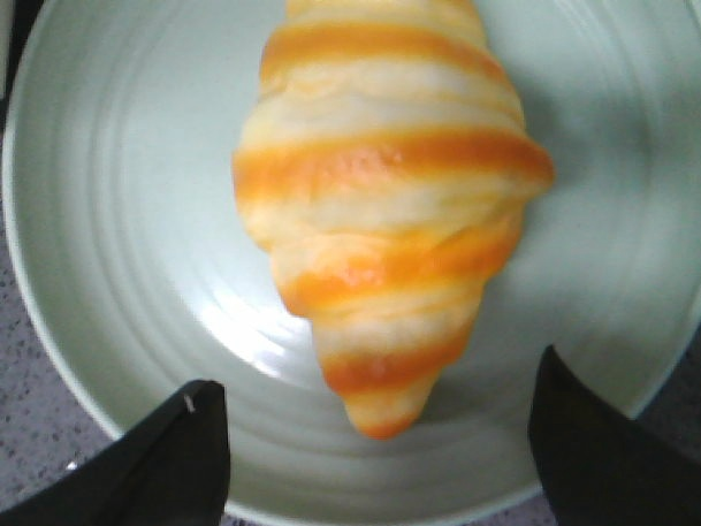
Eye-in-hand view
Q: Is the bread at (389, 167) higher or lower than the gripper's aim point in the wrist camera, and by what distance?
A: Up by 4.6 cm
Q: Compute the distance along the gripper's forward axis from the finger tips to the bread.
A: About 2.8 cm
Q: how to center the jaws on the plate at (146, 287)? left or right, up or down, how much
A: Left by 7.2 cm and up by 0.1 cm
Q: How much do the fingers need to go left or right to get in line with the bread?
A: Right by 0.2 cm
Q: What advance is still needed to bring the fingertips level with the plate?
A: About 6.7 cm
